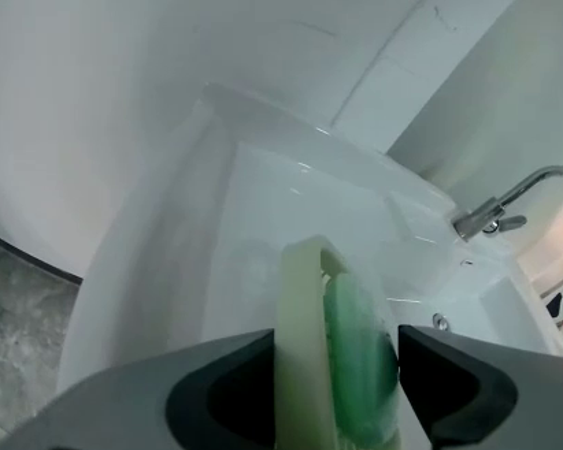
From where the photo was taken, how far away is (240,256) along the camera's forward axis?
13.9 cm

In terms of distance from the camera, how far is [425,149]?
39.3cm

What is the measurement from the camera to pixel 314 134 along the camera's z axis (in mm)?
247

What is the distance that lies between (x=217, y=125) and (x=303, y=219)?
0.14m

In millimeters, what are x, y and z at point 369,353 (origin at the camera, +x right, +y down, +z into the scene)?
(34, 55, 73)

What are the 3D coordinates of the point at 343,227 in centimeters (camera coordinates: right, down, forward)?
(6.5, 0.3, 21.5)

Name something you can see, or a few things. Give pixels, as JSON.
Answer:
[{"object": "soap dish", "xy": [311, 426]}, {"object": "green soap", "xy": [359, 348]}]

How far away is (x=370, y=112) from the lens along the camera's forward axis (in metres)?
0.24

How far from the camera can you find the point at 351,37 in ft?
0.58

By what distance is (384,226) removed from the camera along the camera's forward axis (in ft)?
0.82

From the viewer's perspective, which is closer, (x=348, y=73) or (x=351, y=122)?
(x=348, y=73)

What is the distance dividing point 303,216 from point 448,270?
33.2 cm

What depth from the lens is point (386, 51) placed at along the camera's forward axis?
0.18 metres

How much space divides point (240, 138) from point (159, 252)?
0.17 metres

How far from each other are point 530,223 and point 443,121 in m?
0.86

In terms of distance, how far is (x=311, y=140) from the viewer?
0.25m

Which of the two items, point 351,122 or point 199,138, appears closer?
point 199,138

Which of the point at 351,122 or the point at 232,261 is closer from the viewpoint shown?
the point at 232,261
